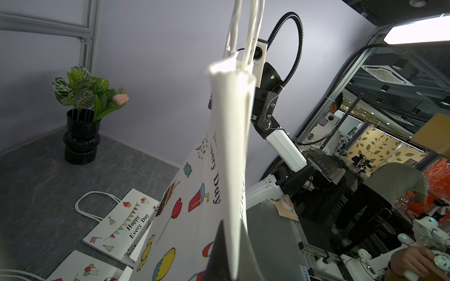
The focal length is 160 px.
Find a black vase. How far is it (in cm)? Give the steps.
Pixel: (82, 137)
Endpoints: (80, 164), (82, 109)
Size in the image = sqrt((82 - 80)^2 + (164 - 109)^2) = 55 px
Actual size: about 19.6 cm
Distance = focal length * actual size / size in the image = 160 * 19.6 / 55 = 57.0 cm
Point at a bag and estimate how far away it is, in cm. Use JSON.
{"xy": [114, 237], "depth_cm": 47.1}
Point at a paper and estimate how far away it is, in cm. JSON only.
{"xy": [80, 267], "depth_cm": 38.8}
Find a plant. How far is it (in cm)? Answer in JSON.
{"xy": [86, 94], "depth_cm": 52.5}
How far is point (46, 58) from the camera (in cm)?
53.5
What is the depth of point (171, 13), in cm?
61.0
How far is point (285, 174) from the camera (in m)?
0.528
